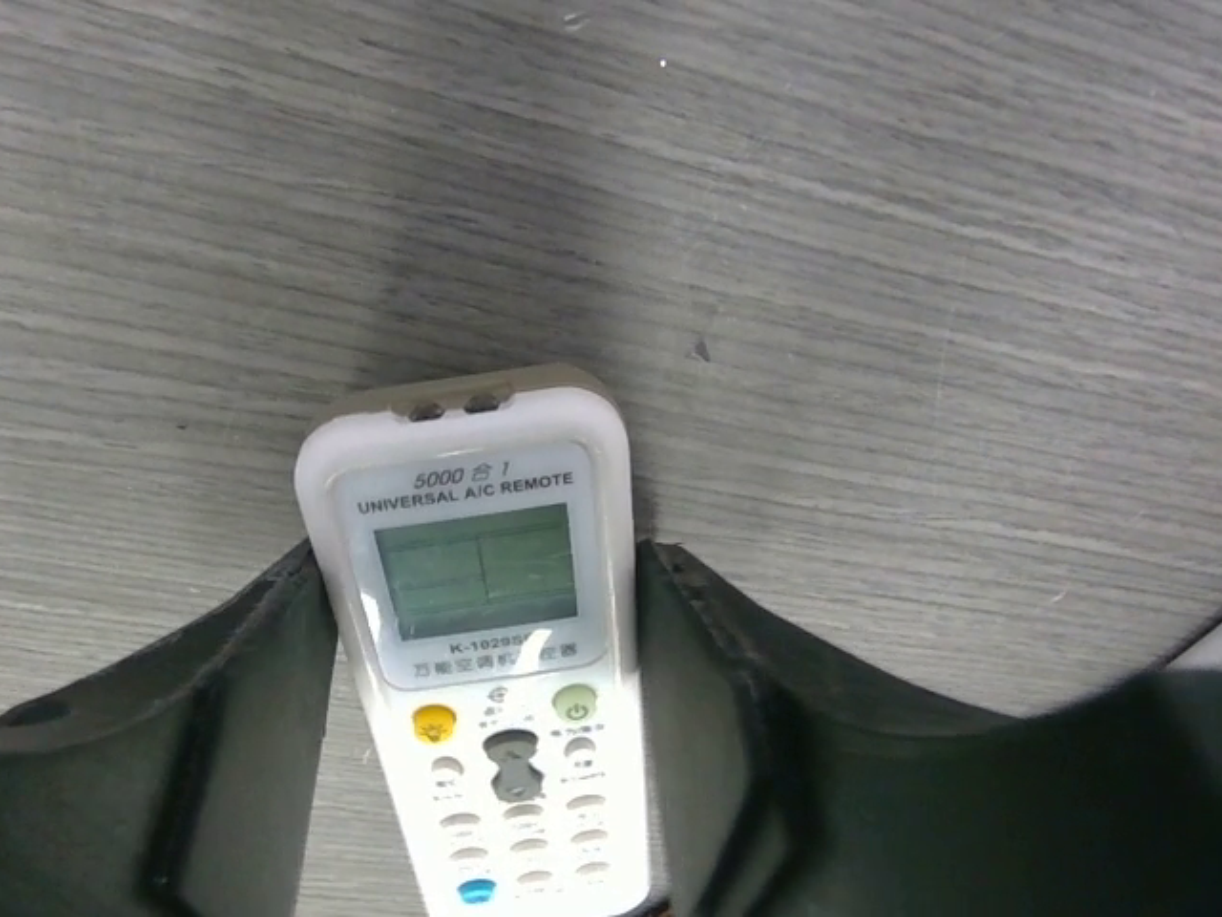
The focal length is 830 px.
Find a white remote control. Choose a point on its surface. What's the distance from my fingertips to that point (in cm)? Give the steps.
Where the fingertips would meet: pixel (495, 562), depth ≈ 14.9 cm
White remote control: pixel (461, 472), depth ≈ 11.9 cm
Ahead = object depth - fingertip depth = 11.9 - 14.9 = -3.0 cm
Right of the fingertips ≈ -0.4 cm
Down from the fingertips ≈ -1.7 cm
Straight-line distance = sqrt(ahead^2 + right^2 + down^2) = sqrt((-3.0)^2 + (-0.4)^2 + (-1.7)^2) = 3.5 cm
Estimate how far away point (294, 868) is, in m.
0.112
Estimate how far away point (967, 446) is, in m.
0.151
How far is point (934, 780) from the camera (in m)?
0.050
